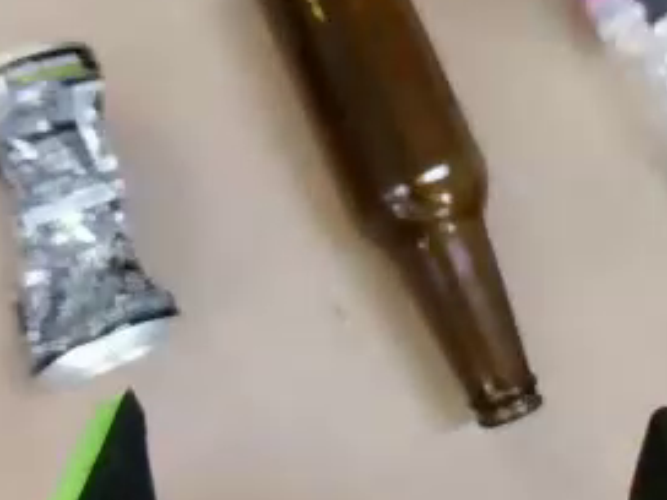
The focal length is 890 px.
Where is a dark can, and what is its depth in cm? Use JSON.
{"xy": [67, 212], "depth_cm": 28.5}
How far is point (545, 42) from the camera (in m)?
0.392
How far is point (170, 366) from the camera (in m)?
0.319
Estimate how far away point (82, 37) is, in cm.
34.1
